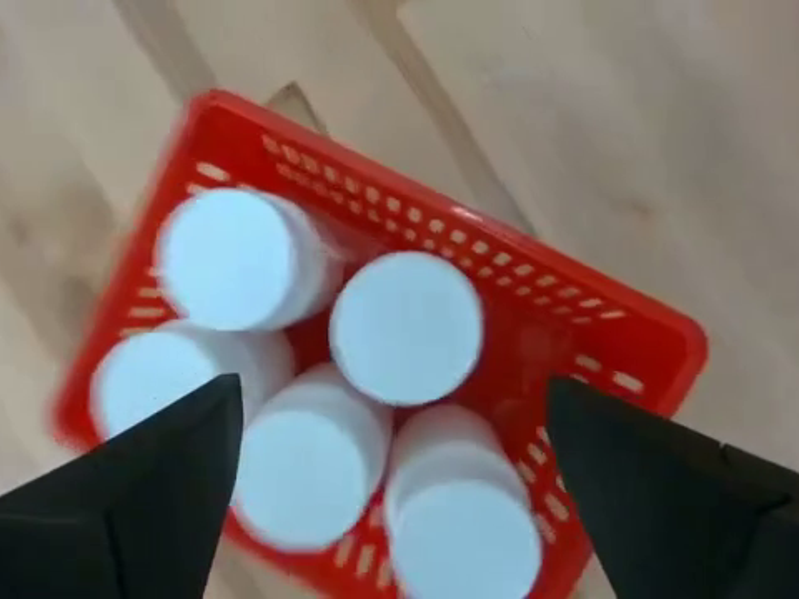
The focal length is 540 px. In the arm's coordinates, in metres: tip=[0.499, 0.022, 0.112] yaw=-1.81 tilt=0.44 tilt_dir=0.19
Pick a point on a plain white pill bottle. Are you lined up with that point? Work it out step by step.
Plain white pill bottle: at (318, 433)
Going straight down, the gripper lands at: (406, 388)
Error right in the picture ~ -0.021 m
Error up in the picture ~ -0.011 m
Picture right, in the arm's axes = (cos(yaw), sin(yaw)) = (cos(-1.81), sin(-1.81)) = (-0.237, -0.972)
Picture up, in the arm's axes = (-sin(yaw), cos(yaw)) = (0.972, -0.237)
Move = error right * picture right + error up * picture up = -0.021 * (-0.237, -0.972) + (-0.011) * (0.972, -0.237) = (-0.006, 0.023) m
New position = tip + move = (0.499, 0.022) + (-0.006, 0.023) = (0.493, 0.045) m
Distance to move = sqrt((-0.006)**2 + 0.023**2) = 0.024 m
Lined up (within 0.02 m)? 0.024 >= 0.02, so no
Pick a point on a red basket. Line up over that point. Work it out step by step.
Red basket: at (573, 325)
Going straight down, the gripper lands at: (406, 388)
Error right in the picture ~ 0.050 m
Error up in the picture ~ 0.015 m
Picture right, in the arm's axes = (cos(yaw), sin(yaw)) = (cos(-1.81), sin(-1.81)) = (-0.237, -0.972)
Picture up, in the arm's axes = (-sin(yaw), cos(yaw)) = (0.972, -0.237)
Move = error right * picture right + error up * picture up = 0.050 * (-0.237, -0.972) + 0.015 * (0.972, -0.237) = (0.003, -0.052) m
New position = tip + move = (0.499, 0.022) + (0.003, -0.052) = (0.502, -0.030) m
Distance to move = sqrt(0.003**2 + (-0.052)**2) = 0.052 m
Lined up before the move (within 0.02 m)? 0.052 >= 0.02, so no
